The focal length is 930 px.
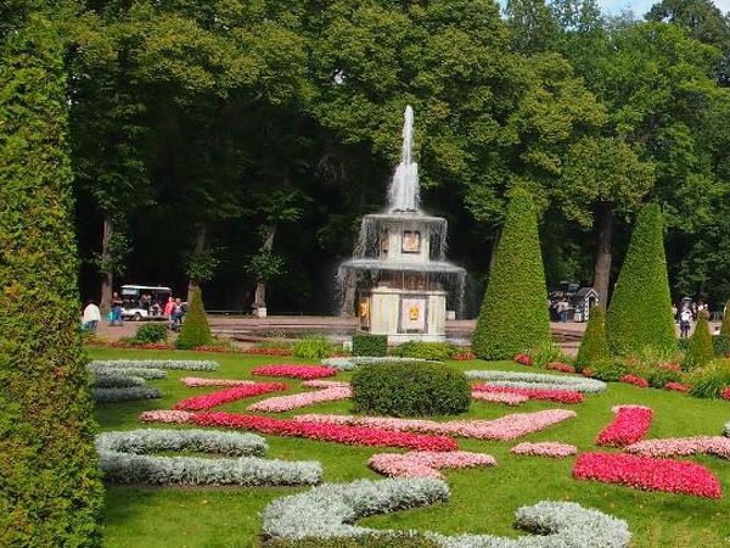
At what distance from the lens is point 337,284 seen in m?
50.9

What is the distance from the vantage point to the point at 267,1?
45106 millimetres

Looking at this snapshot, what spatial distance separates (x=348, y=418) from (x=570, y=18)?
4607 cm

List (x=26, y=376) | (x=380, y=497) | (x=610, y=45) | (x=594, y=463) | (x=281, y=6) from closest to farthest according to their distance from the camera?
(x=26, y=376) < (x=380, y=497) < (x=594, y=463) < (x=281, y=6) < (x=610, y=45)

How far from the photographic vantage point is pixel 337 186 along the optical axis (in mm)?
50942

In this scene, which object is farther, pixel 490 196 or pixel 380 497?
pixel 490 196

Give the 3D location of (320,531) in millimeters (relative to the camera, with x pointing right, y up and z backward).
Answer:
(-395, -2290, -8321)

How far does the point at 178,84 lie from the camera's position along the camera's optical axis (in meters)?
39.0

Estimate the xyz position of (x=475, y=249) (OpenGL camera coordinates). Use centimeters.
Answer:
(646, 146, -5483)

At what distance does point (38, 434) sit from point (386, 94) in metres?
39.9

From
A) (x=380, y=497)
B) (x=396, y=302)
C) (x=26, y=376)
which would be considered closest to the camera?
(x=26, y=376)

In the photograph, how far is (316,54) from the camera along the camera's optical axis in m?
44.9

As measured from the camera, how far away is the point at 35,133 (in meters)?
6.55

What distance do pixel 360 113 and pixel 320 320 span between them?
32.4 ft

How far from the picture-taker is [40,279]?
20.9 feet

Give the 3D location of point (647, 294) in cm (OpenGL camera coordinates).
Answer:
(791, -56, -2612)

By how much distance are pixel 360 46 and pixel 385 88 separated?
2224 millimetres

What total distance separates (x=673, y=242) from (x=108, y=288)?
38416 mm

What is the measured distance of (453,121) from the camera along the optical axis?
149 feet

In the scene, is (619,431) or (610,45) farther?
(610,45)

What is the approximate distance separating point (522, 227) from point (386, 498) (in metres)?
18.1

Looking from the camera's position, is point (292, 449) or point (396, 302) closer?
point (292, 449)

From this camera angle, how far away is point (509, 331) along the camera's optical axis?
2591 cm
